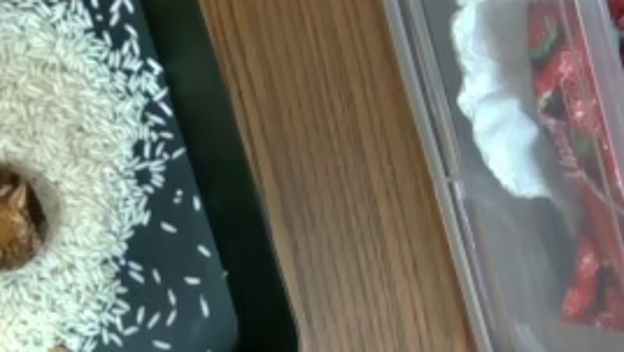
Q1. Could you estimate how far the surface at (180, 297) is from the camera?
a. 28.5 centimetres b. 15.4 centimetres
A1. a

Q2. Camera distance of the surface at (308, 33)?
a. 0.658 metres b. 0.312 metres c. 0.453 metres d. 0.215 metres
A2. b

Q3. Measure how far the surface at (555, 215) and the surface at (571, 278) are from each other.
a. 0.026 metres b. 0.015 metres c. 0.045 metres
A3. a

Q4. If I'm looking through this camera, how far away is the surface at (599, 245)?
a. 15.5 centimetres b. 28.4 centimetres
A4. b

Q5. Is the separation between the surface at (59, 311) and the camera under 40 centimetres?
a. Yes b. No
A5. a

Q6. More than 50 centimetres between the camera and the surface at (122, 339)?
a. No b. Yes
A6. a

